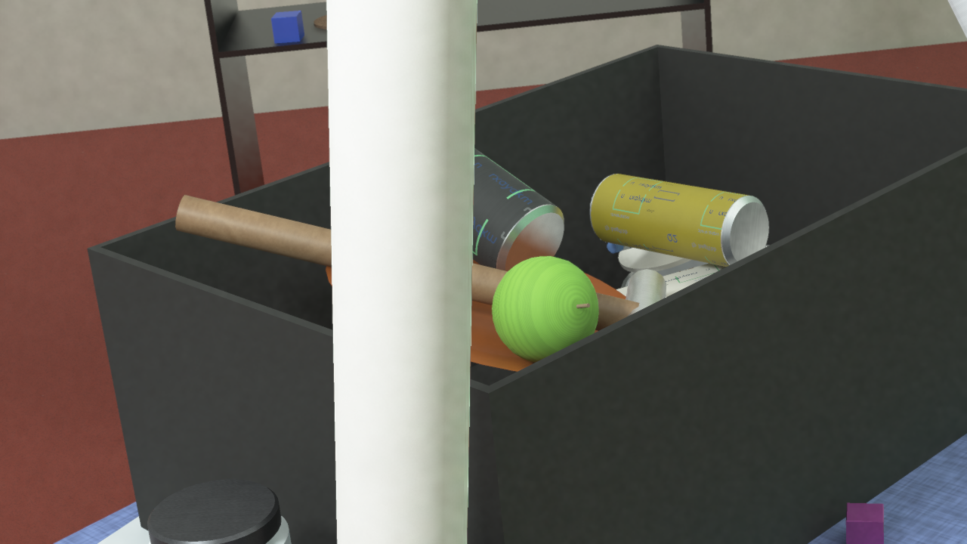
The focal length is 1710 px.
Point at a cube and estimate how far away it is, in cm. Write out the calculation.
Position in the image: (864, 523)
Endpoints: (846, 523), (883, 523)
Apparent size = 883 - 846 = 37 px
Physical size ≈ 2.4 cm
Distance = focal length · physical size / apparent size = 1710 · 2.4 / 37 = 110.9 cm
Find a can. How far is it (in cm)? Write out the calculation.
Position in the image: (678, 219)
Endpoints: (590, 206), (768, 236)
Apparent size = √((768 - 590)² + (236 - 206)²) = 181 px
Physical size ≈ 13.9 cm
Distance = focal length · physical size / apparent size = 1710 · 13.9 / 181 = 131.3 cm
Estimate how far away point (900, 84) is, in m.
1.364
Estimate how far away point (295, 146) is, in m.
4.267
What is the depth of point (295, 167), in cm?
410.7
